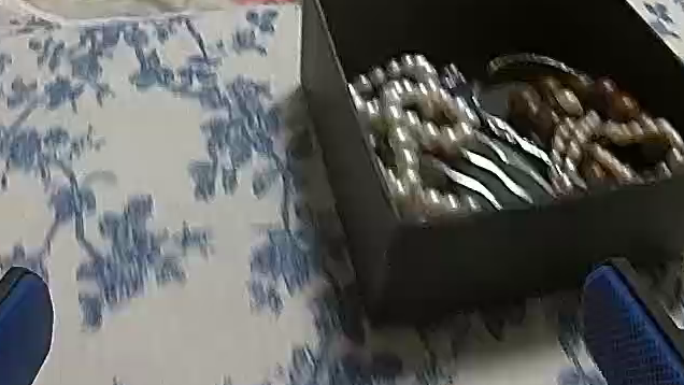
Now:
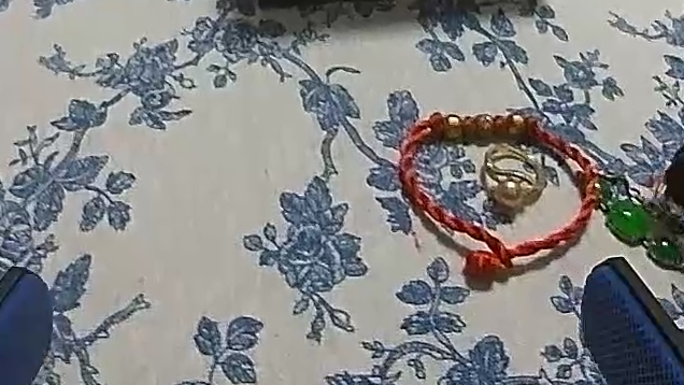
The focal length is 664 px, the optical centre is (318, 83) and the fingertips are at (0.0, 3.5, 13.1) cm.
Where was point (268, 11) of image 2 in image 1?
[381, 336]
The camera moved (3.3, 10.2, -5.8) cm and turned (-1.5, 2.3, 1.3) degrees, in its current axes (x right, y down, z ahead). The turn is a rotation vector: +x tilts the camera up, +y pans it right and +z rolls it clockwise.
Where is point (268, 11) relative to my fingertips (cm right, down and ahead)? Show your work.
In image 1: (381, 336)
Lens distortion: large, but it has little effect on this depth
Without the rotation = (381, 336) rotated by (1.5, -2.3, -1.3) degrees = (359, 314)
Disparity in y = 314 - 11 = 303 px
Pixels from centre = 314 - 83 = 231 px
Depth = (focal length * move down - pixels from centre * move ahead) / disparity = (664 * 10.2 - 231 * (-5.8)) / 303 = (6772.8 - (-1339.8)) / 303 = 8112.6 / 303 = 26.8 cm
Right of the camera = (x - centre x) * depth / focal length = (268 - 318) * 26.8 / 664 = -2.0 cm
Down from the camera = (y - centre y) * depth / focal length = (11 - 83) * 26.8 / 664 = -2.9 cm
From the fingertips = (right, down, depth) - fingertips = (-2.0, -2.9, 26.8) - (0.0, 3.5, 13.1) = (-2.0, -6.4, 13.7) cm
Would the fingertips close on that exact spot? no
